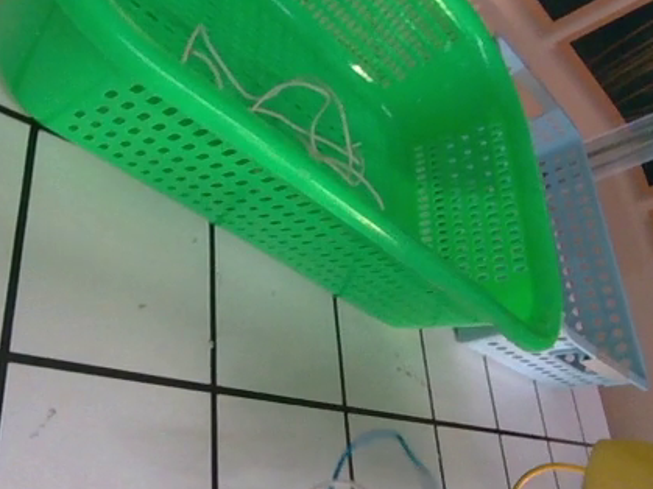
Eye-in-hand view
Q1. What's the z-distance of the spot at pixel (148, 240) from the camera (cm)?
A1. 27.8

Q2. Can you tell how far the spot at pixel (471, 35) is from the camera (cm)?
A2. 47.2

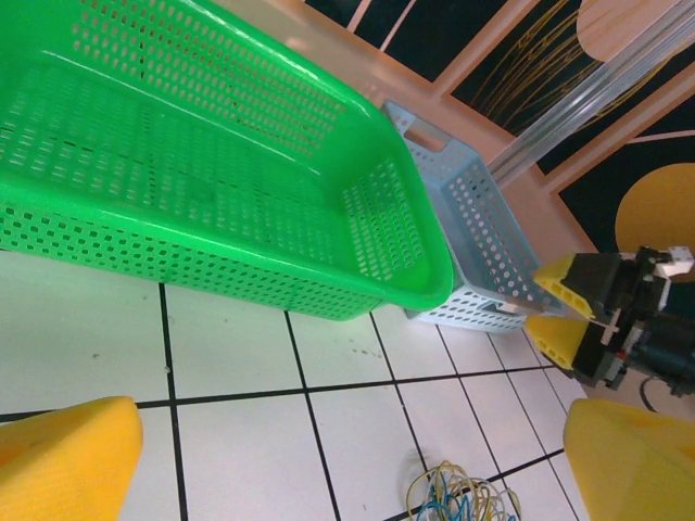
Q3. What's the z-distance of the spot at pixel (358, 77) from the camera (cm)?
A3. 58.1

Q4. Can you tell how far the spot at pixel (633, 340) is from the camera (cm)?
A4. 35.0

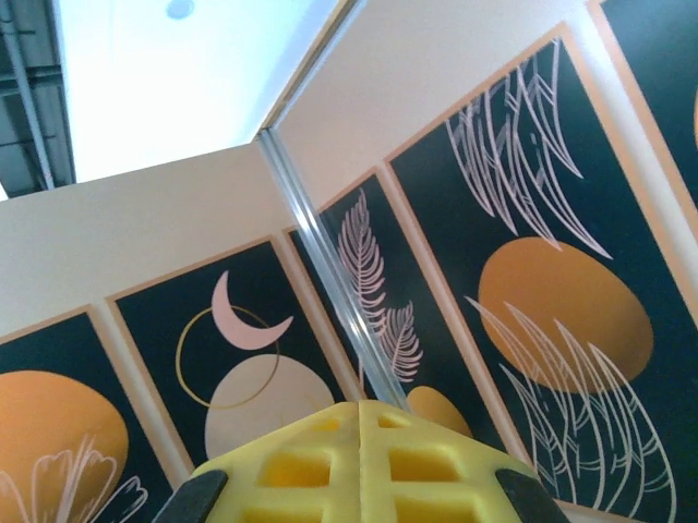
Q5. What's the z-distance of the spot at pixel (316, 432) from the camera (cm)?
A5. 7.6

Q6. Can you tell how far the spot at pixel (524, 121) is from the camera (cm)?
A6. 50.2

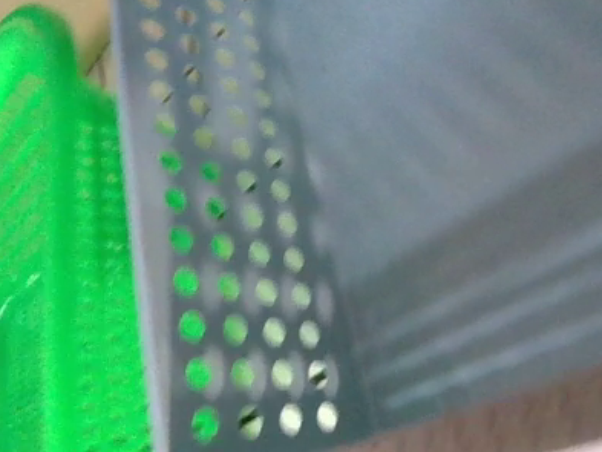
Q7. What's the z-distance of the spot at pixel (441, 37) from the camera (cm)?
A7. 21.8

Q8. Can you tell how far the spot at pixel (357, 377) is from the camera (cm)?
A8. 21.4

